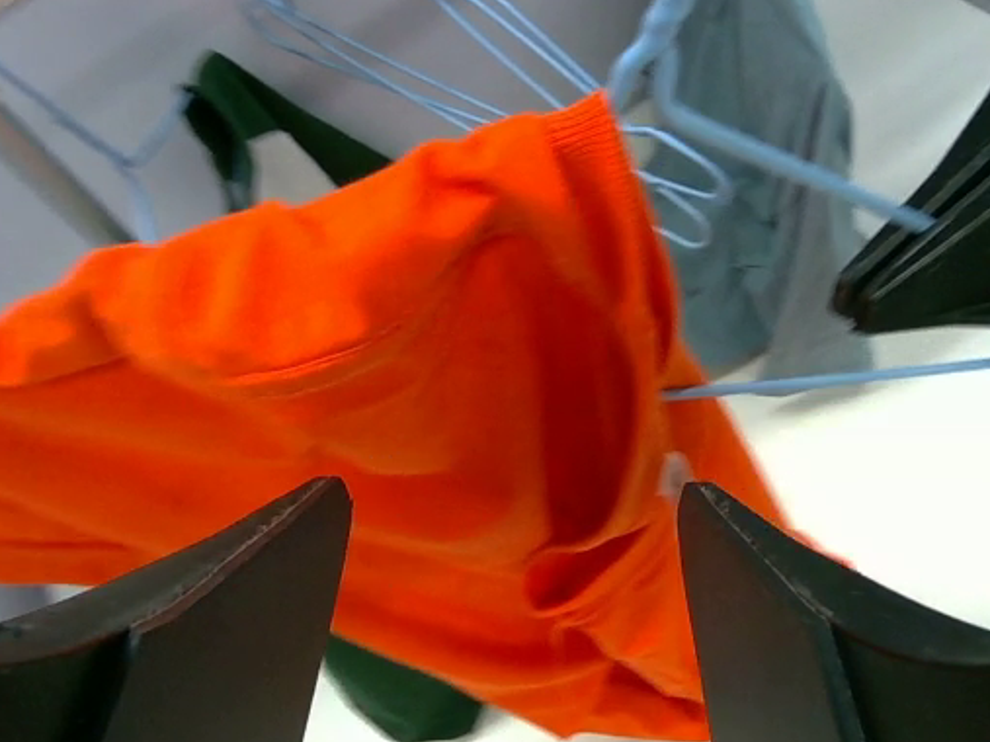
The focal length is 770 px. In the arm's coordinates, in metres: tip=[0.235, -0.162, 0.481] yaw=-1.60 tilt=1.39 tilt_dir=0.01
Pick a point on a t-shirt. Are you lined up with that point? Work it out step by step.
T-shirt: pixel (409, 358)
Where the gripper would land if lowered straight down: (668, 739)
Offset right in the picture ≈ -0.025 m
Offset up in the picture ≈ 0.036 m
Picture right, in the arm's axes = (cos(yaw), sin(yaw)) = (cos(-1.60), sin(-1.60)) = (-0.029, -1.000)
Picture up, in the arm's axes = (-sin(yaw), cos(yaw)) = (1.000, -0.029)
Move = offset right × picture right + offset up × picture up = -0.025 × (-0.029, -1.000) + 0.036 × (1.000, -0.029) = (0.037, 0.024) m
Target = tip + move = (0.235, -0.162) + (0.037, 0.024) = (0.272, -0.138) m
Length of the move = √(0.037² + 0.024²) = 0.044 m
Lined up (within 0.02 m)? 0.044 ≥ 0.02, so no
